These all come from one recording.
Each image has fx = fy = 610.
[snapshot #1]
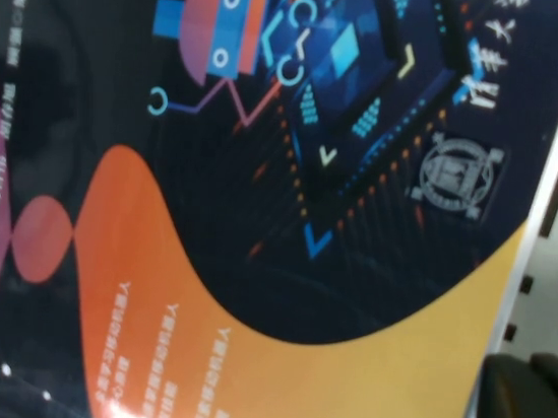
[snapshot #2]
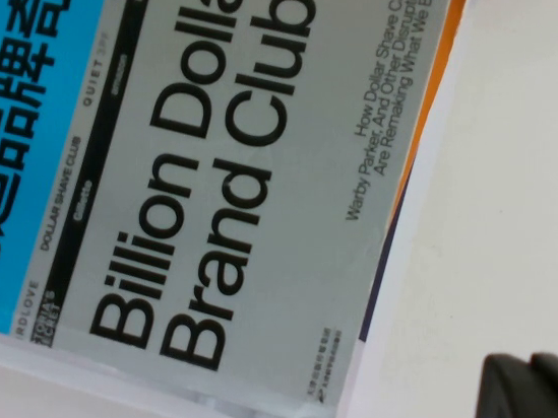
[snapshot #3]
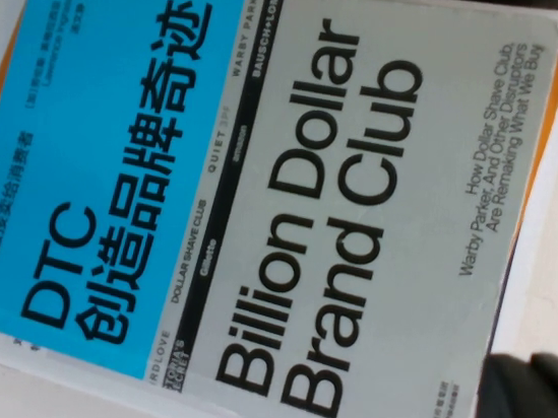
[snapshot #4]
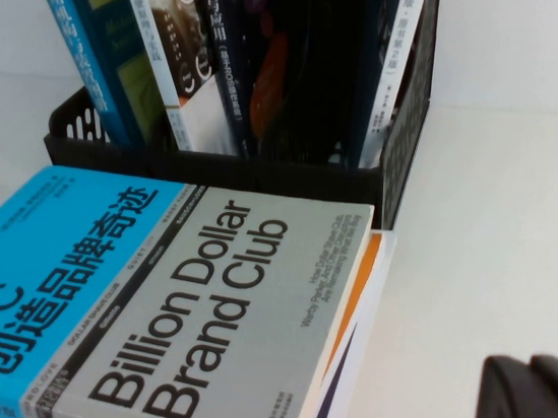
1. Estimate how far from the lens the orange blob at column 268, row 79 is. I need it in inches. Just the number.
20.3
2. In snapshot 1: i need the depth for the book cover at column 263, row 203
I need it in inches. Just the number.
5.7
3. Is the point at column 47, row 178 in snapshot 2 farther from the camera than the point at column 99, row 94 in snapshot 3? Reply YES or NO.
NO.
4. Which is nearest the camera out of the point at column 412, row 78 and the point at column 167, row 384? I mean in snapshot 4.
point at column 167, row 384
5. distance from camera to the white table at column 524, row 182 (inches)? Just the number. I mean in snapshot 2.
11.5
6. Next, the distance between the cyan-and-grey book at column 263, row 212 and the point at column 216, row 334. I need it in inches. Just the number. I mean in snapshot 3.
2.1
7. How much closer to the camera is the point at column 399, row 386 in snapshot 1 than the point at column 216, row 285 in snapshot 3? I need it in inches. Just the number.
4.8
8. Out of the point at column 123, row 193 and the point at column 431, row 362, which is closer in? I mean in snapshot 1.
point at column 431, row 362
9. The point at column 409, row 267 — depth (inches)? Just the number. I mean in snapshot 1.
4.9
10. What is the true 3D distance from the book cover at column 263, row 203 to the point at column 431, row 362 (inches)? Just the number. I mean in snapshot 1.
2.0
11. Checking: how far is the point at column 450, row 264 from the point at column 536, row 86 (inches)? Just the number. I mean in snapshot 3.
2.8
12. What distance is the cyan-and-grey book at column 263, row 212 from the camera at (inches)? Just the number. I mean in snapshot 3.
9.9
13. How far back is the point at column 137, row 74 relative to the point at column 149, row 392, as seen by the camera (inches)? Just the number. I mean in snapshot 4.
7.3
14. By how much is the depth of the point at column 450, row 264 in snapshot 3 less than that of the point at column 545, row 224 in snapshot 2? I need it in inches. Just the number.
2.4
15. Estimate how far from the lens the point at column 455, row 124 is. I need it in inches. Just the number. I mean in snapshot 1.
4.7
